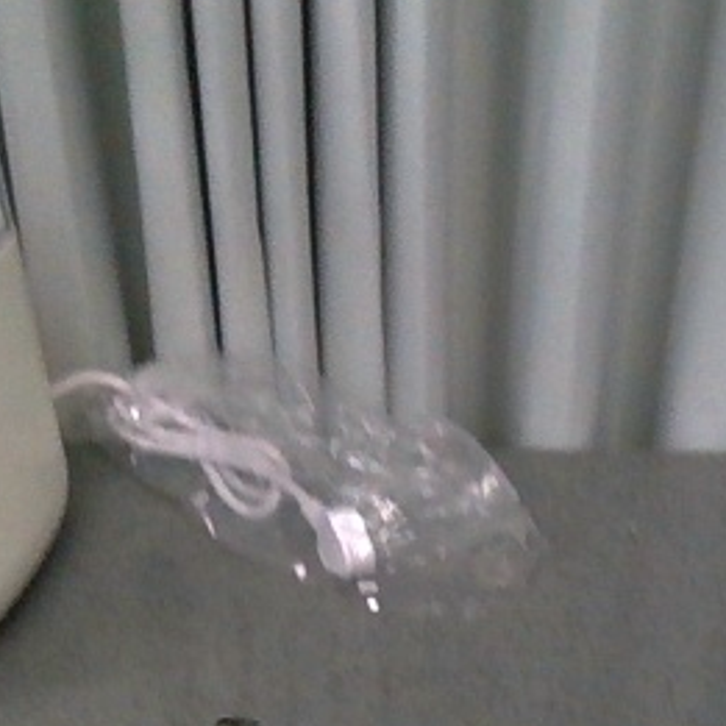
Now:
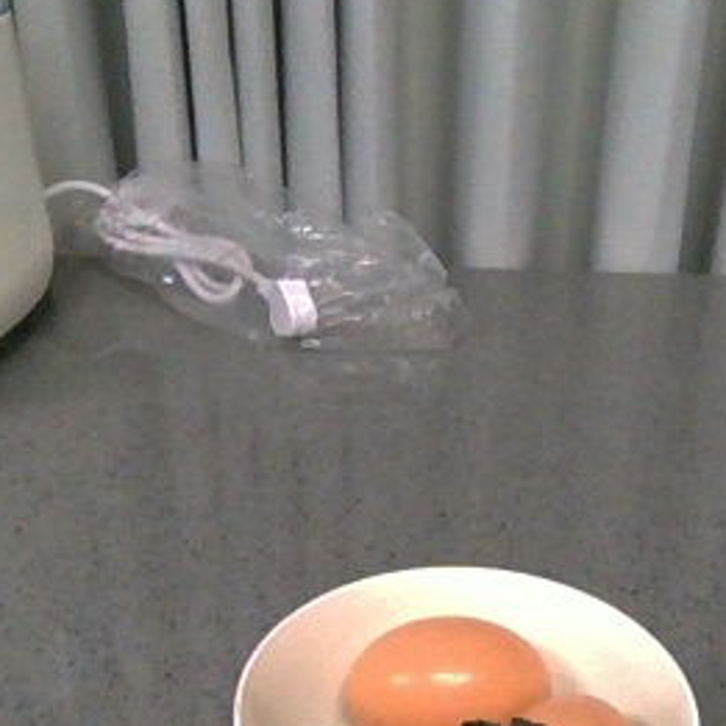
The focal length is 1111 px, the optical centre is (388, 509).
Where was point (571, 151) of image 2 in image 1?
[639, 317]
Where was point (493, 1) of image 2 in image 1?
[558, 169]
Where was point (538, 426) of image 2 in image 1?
[644, 713]
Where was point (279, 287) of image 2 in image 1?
[330, 520]
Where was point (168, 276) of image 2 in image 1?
[198, 488]
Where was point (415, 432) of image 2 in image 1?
out of view
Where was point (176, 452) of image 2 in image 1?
out of view
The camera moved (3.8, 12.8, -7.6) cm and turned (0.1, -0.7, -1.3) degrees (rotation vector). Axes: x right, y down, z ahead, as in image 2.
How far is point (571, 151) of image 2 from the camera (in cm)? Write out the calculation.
Match in image 1: (639, 317)
Lens distortion: small
With the camera's turn undone = (639, 317) rotated by (-0.1, 0.7, 1.3) degrees = (658, 324)
Parallax in y = 324 − 151 = 173 px
Pixels from centre = 324 − 509 = -185 px
Depth = (focal length × move down − pixels from centre × move ahead) ÷ parallax = (1111 × 12.8 − (-185) × (-7.6)) ÷ 173 = (14220.8 − 1406) ÷ 173 = 12814.8 ÷ 173 = 74.1 cm
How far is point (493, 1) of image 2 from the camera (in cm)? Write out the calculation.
Match in image 1: (558, 169)
Lens distortion: small
With the camera's turn undone = (558, 169) rotated by (-0.1, 0.7, 1.3) degrees = (579, 175)
Parallax in y = 175 − 1 = 174 px
Pixels from centre = 175 − 509 = -334 px
Depth = (focal length × move down − pixels from centre × move ahead) ÷ parallax = (1111 × 12.8 − (-334) × (-7.6)) ÷ 174 = (14220.8 − 2538.4) ÷ 174 = 11682.4 ÷ 174 = 67.1 cm
